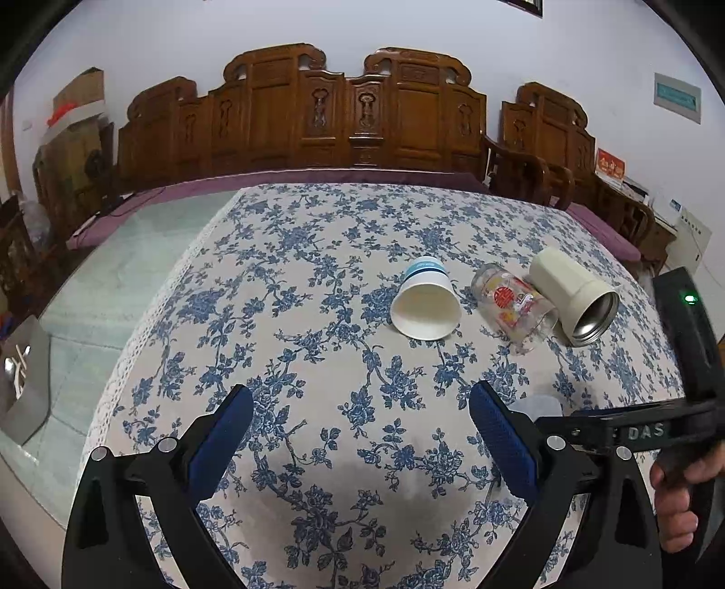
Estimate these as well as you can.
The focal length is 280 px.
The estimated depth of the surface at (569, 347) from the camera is 28.7 centimeters.
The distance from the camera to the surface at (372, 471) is 19.0 centimeters.
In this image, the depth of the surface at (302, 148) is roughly 114.7 centimeters.
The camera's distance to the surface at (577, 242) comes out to 53.1 centimeters.
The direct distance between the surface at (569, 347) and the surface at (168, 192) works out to 156.3 centimeters.
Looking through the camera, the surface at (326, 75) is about 96.7 centimeters away.
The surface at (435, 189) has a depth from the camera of 66.6 centimeters.
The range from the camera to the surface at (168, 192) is 104.2 centimeters.
